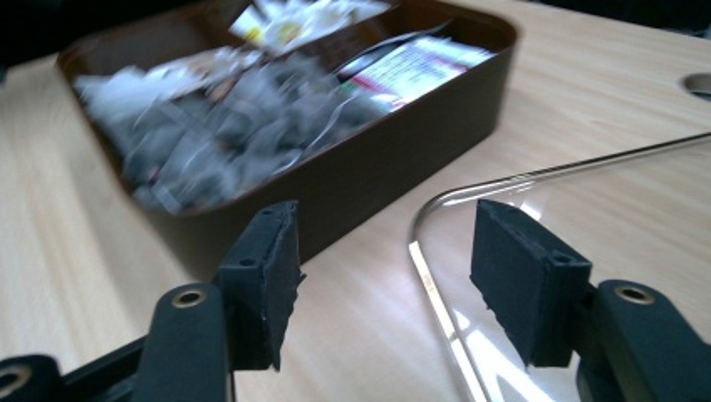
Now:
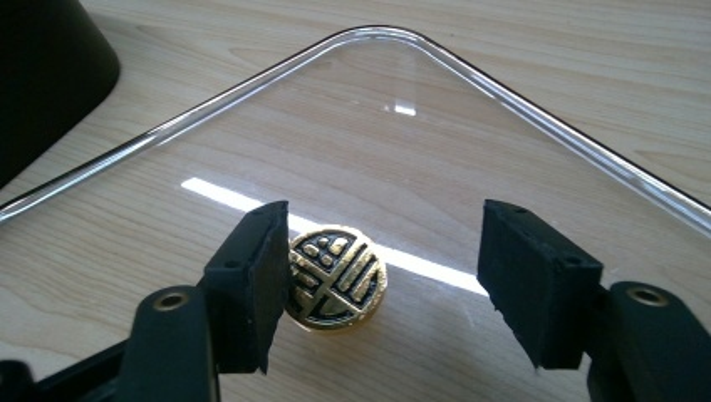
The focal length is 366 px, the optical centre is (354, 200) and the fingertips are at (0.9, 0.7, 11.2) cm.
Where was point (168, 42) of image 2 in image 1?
[538, 105]
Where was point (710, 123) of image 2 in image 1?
out of view
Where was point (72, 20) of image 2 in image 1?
[494, 81]
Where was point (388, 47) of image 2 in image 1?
out of view
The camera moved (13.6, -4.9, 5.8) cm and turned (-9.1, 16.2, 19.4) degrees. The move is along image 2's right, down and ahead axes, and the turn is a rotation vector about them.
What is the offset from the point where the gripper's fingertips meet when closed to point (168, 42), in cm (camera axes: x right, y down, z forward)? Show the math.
In image 1: (538, 105)
Lens distortion: small
Corrected for the turn = (538, 105) rotated by (9.1, -16.2, -19.4) degrees = (382, 12)
Shift in x = 382 - 168 = 214 px
Pixels from centre = 382 - 354 = 28 px
Depth = (focal length * move right - pixels from centre * move ahead) / shift = (366 * 13.6 - 28 * 5.8) / 214 = (4977.6 - 162.4) / 214 = 4815.2 / 214 = 22.5 cm
Right of the camera ≈ -11.6 cm
Down from the camera ≈ -9.8 cm
From the fingertips = (right, down, depth) - fingertips = (-11.6, -9.8, 22.5) - (0.9, 0.7, 11.2) = (-12.5, -10.5, 11.3) cm
Between the fingers? no
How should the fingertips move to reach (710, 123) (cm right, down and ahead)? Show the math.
In image 1: out of view, so can't triangulate
Depth by eye ≈ 16.6 cm
Right of the camera = (x - centre x) * depth / focal length = (710 - 354) * 16.6 / 366 = 16.1 cm
Down from the camera = (y - centre y) * depth / focal length = (123 - 200) * 16.6 / 366 = -3.5 cm
From the fingertips = (right, down, depth) - fingertips = (16.1, -3.5, 16.6) - (0.9, 0.7, 11.2) = (15.2, -4.2, 5.4) cm
Between the fingers? no
